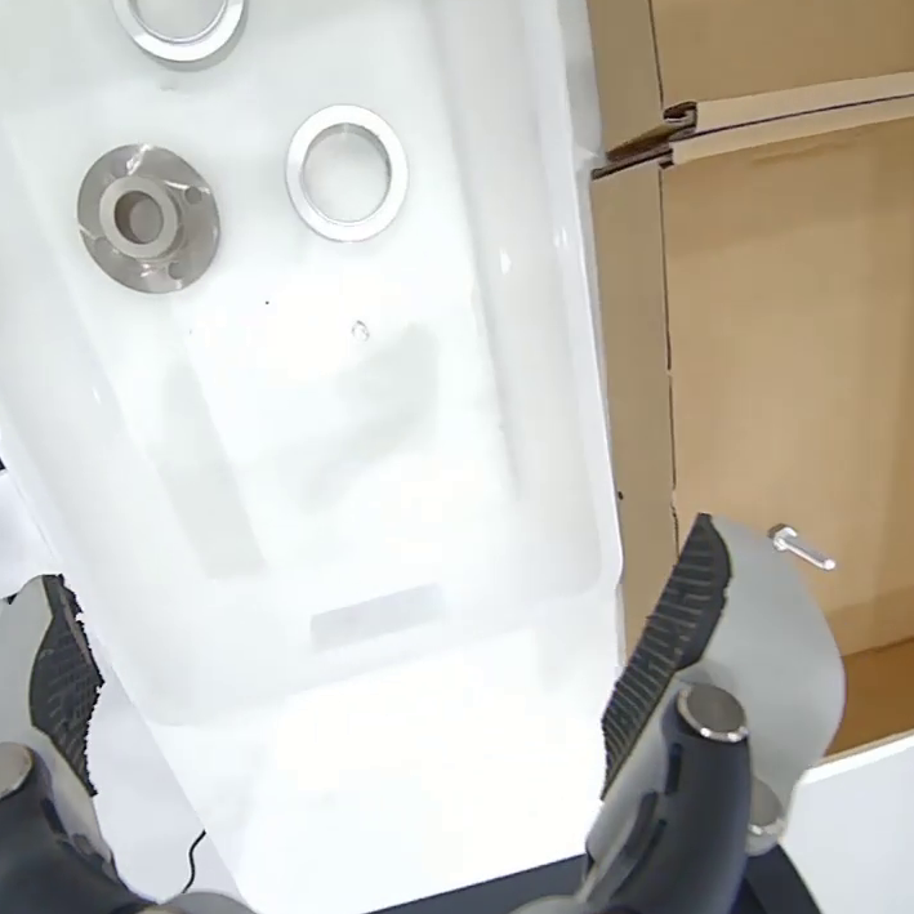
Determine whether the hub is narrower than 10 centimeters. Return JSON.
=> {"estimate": true}
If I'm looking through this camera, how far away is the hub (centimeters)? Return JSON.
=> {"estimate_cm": 24.3}
